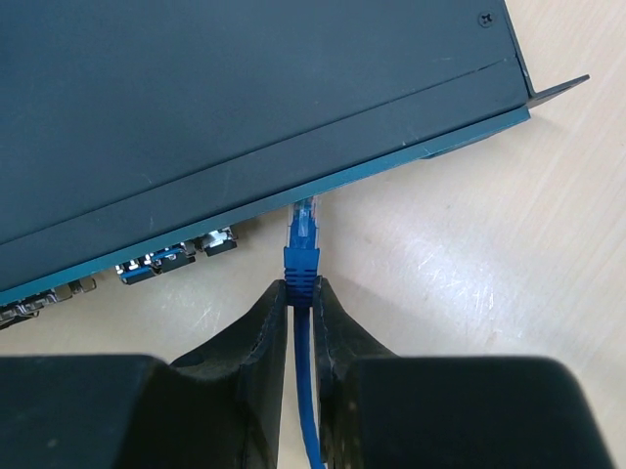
Seen from the camera, the surface at x=294, y=72 lies at a depth of 13.2 centimeters.
The camera's distance to the surface at x=283, y=19 comes out to 13.1 centimeters.
Between the surface at x=227, y=149 and the surface at x=531, y=71, the one that comes first in depth is the surface at x=227, y=149.
Of the surface at x=405, y=382 and the surface at x=519, y=105, the one sitting further away is the surface at x=519, y=105.
The range from the camera to the surface at x=1, y=144 is 13.9 centimeters.
